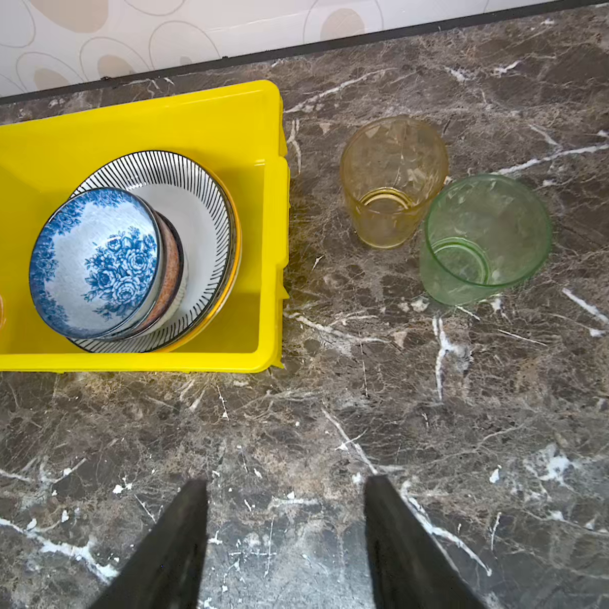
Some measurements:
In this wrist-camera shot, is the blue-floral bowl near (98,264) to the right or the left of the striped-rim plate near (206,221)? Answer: left
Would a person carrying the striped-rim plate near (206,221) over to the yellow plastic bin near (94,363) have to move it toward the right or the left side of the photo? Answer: left
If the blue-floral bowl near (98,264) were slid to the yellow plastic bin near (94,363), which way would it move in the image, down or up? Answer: down
